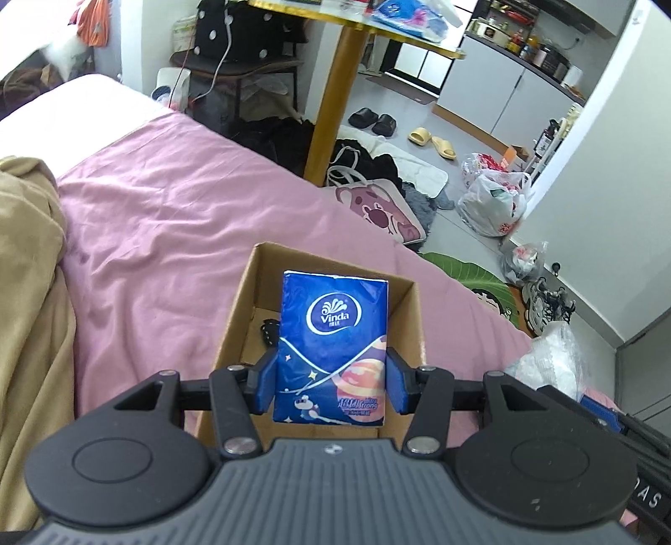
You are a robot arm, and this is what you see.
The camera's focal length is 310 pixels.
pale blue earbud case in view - no
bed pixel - (x=177, y=218)
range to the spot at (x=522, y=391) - 7.9 centimetres
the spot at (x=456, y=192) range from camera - 139.6 centimetres
